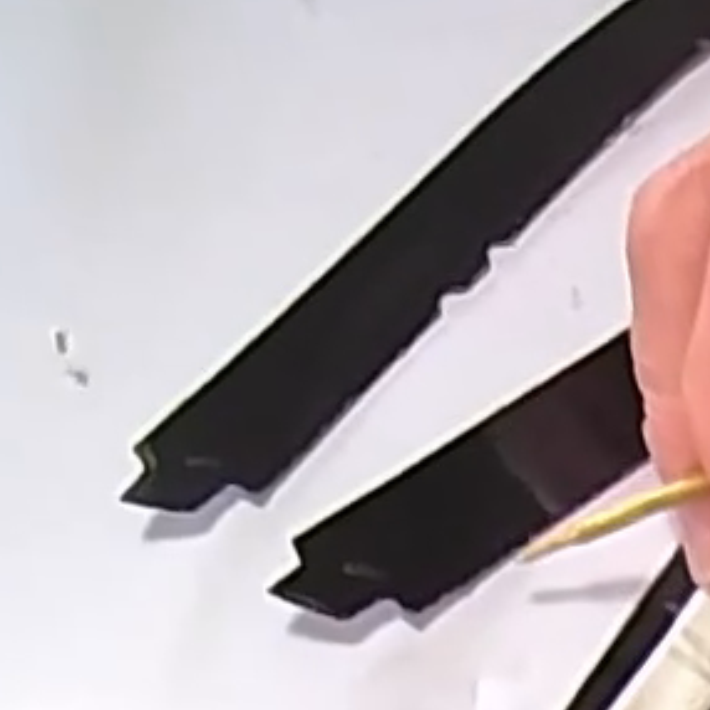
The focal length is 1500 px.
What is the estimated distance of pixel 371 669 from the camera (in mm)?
213

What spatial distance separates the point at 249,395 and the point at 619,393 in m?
0.060

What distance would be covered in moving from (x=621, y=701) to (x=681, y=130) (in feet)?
0.356

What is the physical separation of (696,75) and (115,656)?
0.480ft

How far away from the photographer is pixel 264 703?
20.9 centimetres

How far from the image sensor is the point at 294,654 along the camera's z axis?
213 mm

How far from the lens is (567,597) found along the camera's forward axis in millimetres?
219

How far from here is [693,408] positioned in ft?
0.624

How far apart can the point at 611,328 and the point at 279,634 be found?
0.072 m

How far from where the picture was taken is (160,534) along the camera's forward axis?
223mm

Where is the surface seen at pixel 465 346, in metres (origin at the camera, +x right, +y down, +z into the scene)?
(0.018, -0.001, 0.244)

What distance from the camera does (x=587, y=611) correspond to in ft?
0.717

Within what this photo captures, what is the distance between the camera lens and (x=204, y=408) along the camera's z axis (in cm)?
22.9

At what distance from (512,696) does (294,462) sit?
4.7 cm

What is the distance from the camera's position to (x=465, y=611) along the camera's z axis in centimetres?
21.8

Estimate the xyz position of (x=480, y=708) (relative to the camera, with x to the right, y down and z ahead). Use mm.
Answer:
(17, 49, 211)

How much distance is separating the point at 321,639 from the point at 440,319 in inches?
2.31

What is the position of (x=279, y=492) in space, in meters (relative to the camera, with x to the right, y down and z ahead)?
(-0.011, 0.021, 0.226)
